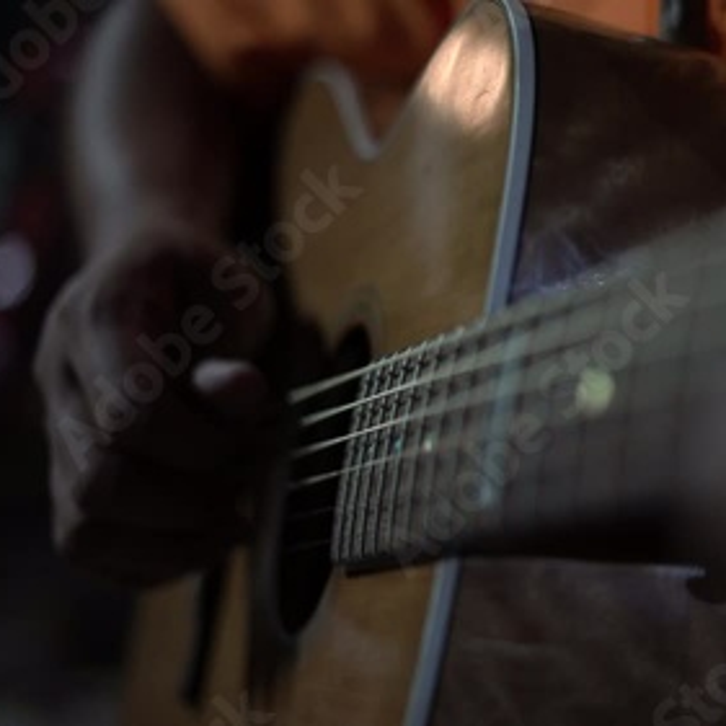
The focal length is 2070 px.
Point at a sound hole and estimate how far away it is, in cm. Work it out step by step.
Position in the image: (316, 494)
Edge pixels: (288, 631), (352, 329)
Span in the image = sqrt((352 - 288)^2 + (631 - 329)^2) = 309 px
True span: about 9.4 cm
Distance = focal length * true span / span in the image = 2070 * 9.4 / 309 = 63.0 cm
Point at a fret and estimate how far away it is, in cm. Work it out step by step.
Position in the image: (443, 448)
Edge pixels: (430, 554), (456, 334)
Span in the image = sqrt((456 - 430)^2 + (554 - 334)^2) = 222 px
True span: about 5.5 cm
Distance = focal length * true span / span in the image = 2070 * 5.5 / 222 = 51.3 cm
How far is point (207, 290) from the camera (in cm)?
70.8
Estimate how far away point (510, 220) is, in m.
0.538
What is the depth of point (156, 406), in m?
0.661
